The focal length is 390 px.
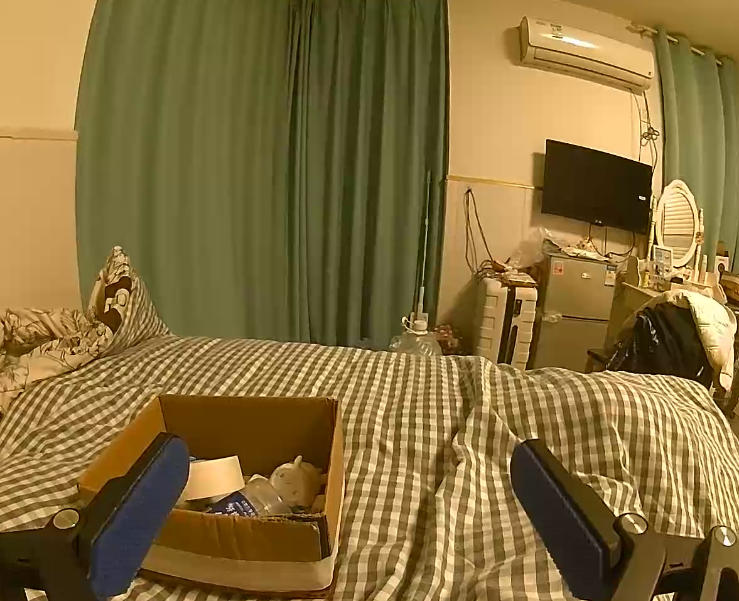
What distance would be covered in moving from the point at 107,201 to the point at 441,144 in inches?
71.47

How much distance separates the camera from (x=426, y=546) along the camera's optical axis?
0.968ft

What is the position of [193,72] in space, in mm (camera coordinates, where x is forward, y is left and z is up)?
(1174, 648, 879)

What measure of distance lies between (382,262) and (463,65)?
4.415ft

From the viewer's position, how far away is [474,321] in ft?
6.820

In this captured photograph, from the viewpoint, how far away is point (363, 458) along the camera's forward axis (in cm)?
44.8

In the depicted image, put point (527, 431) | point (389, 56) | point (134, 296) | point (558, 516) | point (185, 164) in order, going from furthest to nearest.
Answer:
point (389, 56) > point (185, 164) > point (134, 296) > point (527, 431) > point (558, 516)

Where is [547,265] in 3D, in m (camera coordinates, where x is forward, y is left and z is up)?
(1.820, -0.902, 0.188)

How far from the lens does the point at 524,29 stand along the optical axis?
5.745ft

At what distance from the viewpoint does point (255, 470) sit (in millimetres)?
420

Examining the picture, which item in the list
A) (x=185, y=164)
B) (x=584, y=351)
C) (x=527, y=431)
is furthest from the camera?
(x=584, y=351)

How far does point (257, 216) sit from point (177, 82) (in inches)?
34.83

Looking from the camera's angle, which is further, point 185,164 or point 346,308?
point 346,308

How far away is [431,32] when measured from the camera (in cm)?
199.2

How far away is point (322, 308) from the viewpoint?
2484 millimetres

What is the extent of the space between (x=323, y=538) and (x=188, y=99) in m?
1.461

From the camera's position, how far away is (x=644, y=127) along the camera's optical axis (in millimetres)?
1822

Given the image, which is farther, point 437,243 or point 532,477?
point 437,243

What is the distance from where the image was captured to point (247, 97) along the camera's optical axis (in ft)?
5.332

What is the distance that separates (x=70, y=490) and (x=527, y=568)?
0.439 meters

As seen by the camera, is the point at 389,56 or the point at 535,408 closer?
the point at 535,408

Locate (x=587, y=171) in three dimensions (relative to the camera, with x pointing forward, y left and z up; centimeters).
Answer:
(192.0, -127.4, 77.1)

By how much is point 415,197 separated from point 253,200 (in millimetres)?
953
